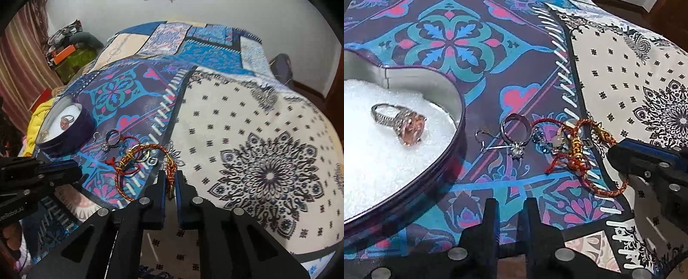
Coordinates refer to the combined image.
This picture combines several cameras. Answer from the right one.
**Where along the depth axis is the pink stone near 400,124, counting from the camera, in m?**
0.104 m.

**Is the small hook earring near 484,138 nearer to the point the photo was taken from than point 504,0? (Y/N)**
Y.

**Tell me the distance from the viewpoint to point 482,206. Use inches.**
5.1 in.

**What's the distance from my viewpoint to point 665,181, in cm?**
12.7 cm.

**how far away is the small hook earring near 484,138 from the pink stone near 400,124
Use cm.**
5.8 cm.

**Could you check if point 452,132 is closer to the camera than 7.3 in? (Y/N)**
Y.

